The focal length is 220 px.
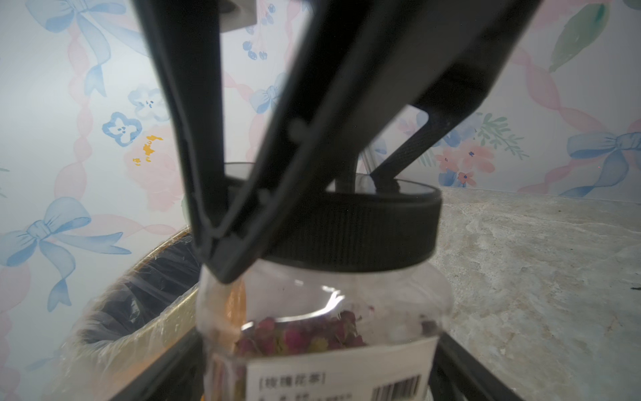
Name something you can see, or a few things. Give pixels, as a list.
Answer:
- labelled jar (330,305)

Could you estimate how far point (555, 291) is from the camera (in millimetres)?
319

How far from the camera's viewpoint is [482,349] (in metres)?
0.303

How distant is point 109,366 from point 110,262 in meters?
0.380

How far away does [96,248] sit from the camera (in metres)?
0.465

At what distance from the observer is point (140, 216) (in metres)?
0.499

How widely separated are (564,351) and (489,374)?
34.3 cm

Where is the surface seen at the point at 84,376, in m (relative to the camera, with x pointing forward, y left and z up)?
(0.209, 0.218, -0.151)

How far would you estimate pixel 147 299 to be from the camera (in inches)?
13.11

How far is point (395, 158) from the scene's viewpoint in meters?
0.118

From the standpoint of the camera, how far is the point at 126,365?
20.0 centimetres

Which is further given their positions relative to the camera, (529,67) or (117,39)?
(117,39)

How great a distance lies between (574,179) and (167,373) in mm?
700

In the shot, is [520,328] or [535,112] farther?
[535,112]

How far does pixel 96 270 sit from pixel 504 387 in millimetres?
660

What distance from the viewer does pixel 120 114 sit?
46.1 cm

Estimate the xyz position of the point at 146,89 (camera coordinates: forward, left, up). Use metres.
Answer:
(0.477, 0.363, 0.230)
